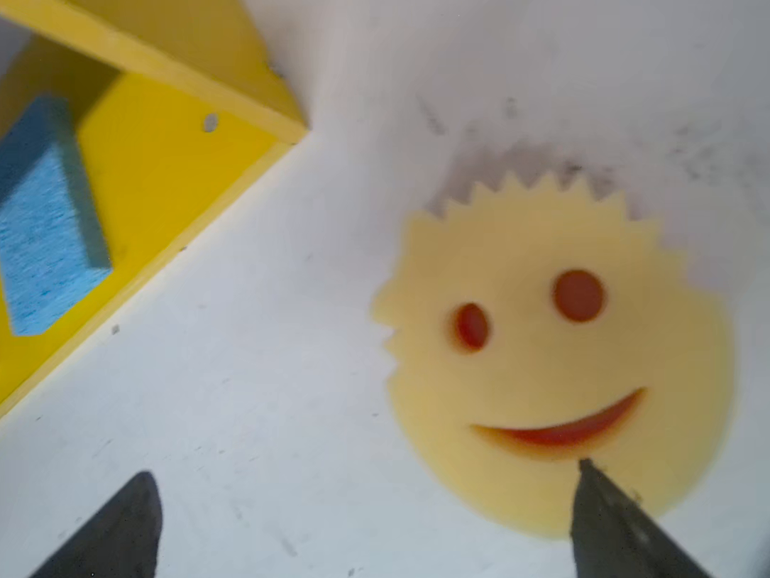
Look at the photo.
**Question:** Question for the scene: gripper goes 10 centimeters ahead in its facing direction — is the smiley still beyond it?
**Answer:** no

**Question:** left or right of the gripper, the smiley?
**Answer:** Right, as far as I can tell.

